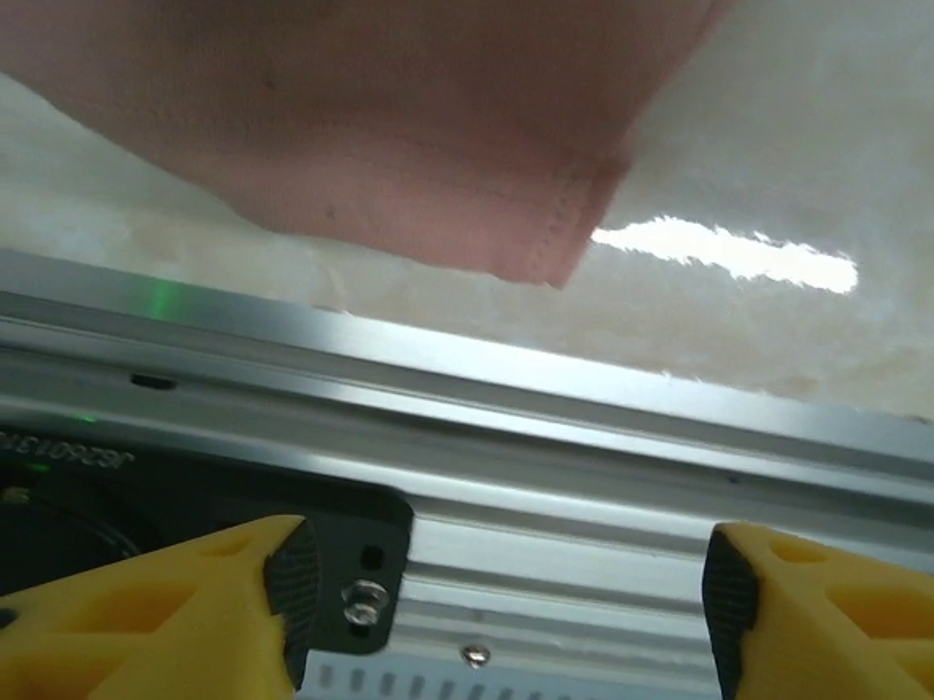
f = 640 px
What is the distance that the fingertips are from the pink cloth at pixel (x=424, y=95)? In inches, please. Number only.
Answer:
3.2
